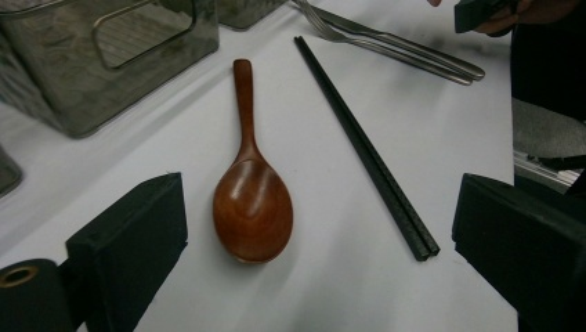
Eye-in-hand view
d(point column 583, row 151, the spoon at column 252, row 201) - 61.1 in
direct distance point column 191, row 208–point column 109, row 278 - 4.3 in
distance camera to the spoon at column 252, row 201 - 6.0 in
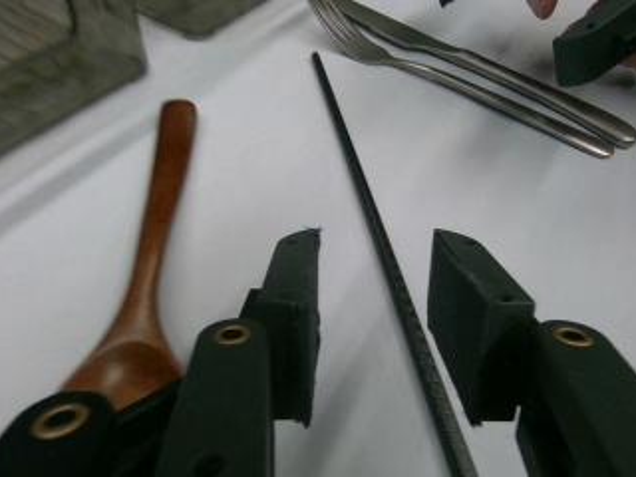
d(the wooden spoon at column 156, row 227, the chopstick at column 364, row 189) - 3.3 in
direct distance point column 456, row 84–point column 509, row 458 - 7.4 in
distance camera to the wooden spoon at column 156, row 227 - 6.0 in
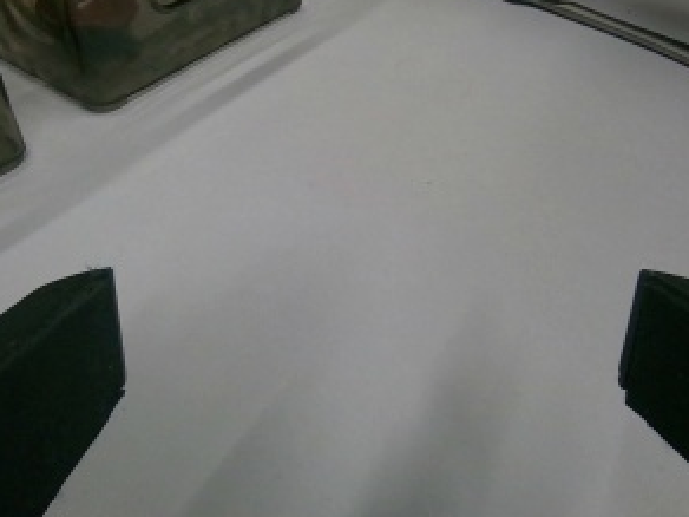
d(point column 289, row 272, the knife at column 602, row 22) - 11.3 in
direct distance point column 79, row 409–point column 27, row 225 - 4.6 in
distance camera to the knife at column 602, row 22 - 12.9 in
